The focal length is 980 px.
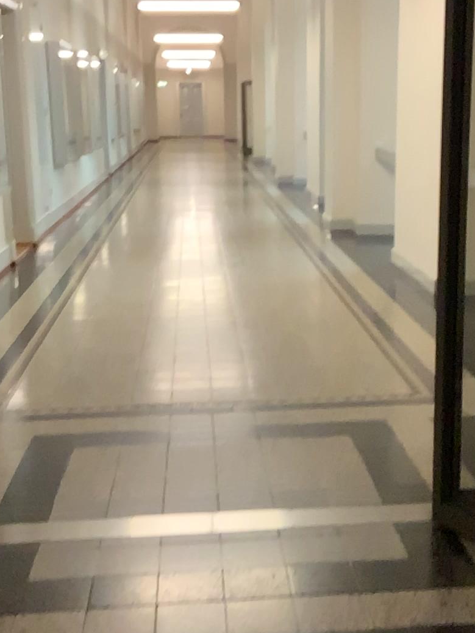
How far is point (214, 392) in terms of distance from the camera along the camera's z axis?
16.2 feet

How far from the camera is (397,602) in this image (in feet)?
9.41

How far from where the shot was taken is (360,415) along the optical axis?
4596mm

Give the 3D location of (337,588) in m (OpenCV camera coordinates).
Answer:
(0.30, 0.82, 2.96)

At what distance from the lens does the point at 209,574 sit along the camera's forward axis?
10.1 ft

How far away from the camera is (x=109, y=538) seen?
11.0ft

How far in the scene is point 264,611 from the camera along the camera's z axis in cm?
284

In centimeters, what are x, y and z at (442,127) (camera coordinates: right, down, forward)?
(66, -61, 311)

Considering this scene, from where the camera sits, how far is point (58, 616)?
285 cm

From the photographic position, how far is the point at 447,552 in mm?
3150

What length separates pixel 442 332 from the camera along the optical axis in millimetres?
3240

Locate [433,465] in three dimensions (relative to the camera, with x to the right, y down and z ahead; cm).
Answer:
(67, 51, 334)
